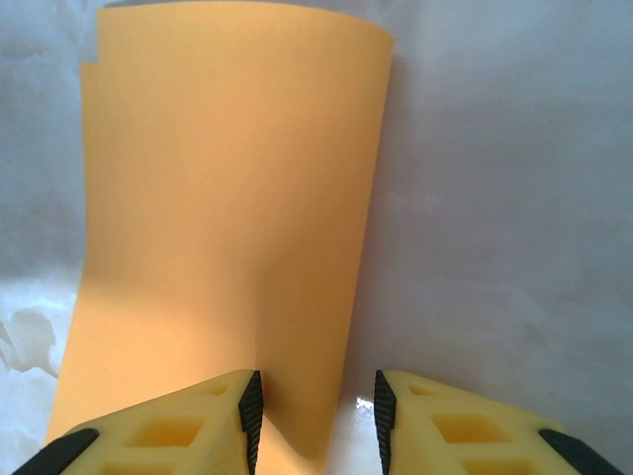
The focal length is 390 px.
[INFO] farther one between the spot at (x=583, y=98) and the spot at (x=7, y=210): the spot at (x=7, y=210)
[INFO] 3D dist the spot at (x=399, y=135) to the spot at (x=616, y=365): 63 mm
[INFO] camera range to the spot at (x=293, y=325): 95 mm
[INFO] camera range to the spot at (x=616, y=365): 75 mm
[INFO] distance from camera to the spot at (x=420, y=282): 87 mm
